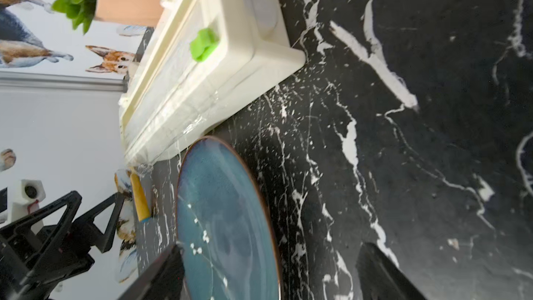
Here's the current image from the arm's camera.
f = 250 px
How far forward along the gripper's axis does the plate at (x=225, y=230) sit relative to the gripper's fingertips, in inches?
about 5.0 inches
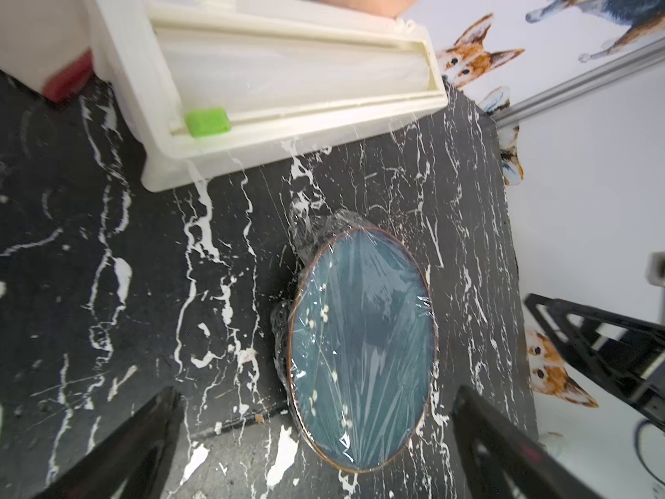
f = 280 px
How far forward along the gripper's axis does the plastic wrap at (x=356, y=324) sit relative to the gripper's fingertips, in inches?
about 6.0 inches
